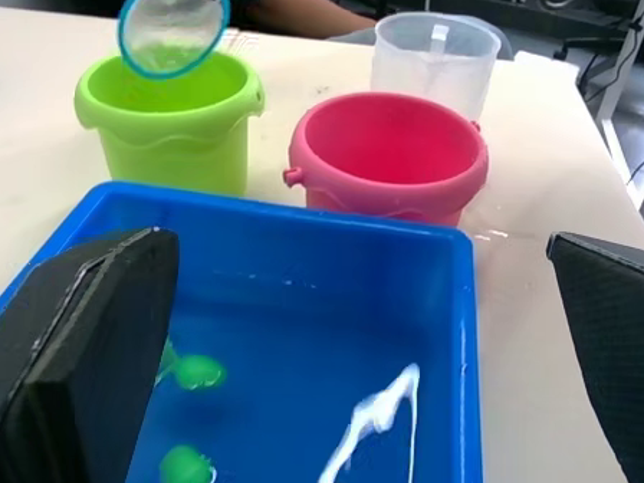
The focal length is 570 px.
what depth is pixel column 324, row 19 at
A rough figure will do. Roughly 85 centimetres.
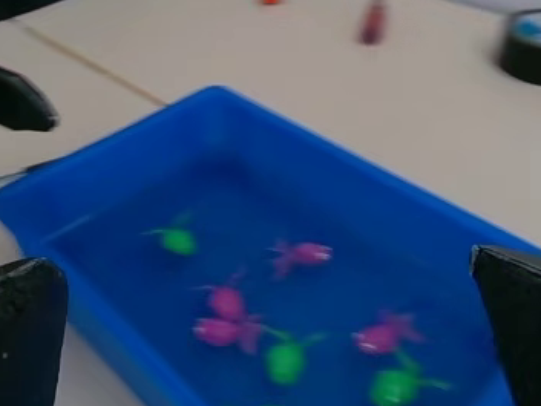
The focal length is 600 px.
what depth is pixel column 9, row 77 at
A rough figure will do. Roughly 29 centimetres.
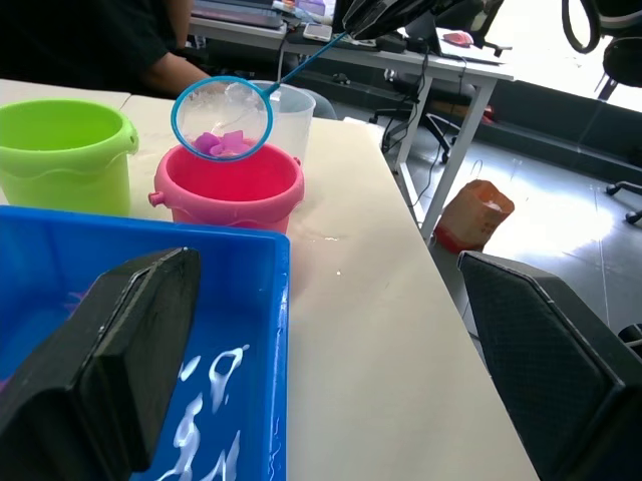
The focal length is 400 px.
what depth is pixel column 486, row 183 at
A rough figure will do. Roughly 151 centimetres.
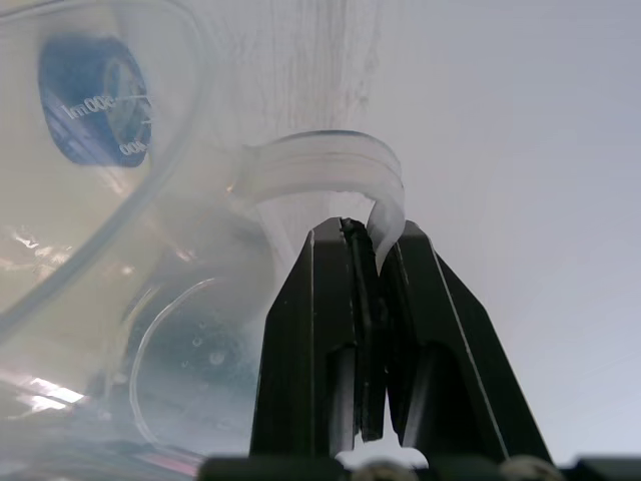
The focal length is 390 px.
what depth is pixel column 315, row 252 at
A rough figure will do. Roughly 7 centimetres.
